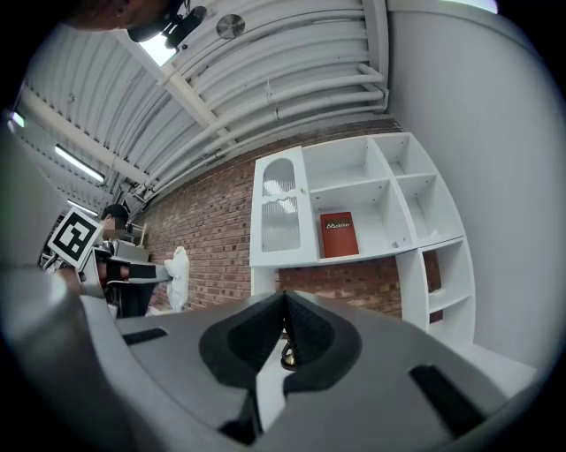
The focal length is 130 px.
the spot at (216, 218) depth from viewpoint: 1.26 m
which farther the spot at (326, 249) or the spot at (255, 156): The spot at (255, 156)
nearest pick (the spot at (281, 161), the spot at (178, 182)): The spot at (281, 161)
the spot at (182, 214) z distance from camera: 1.55 m
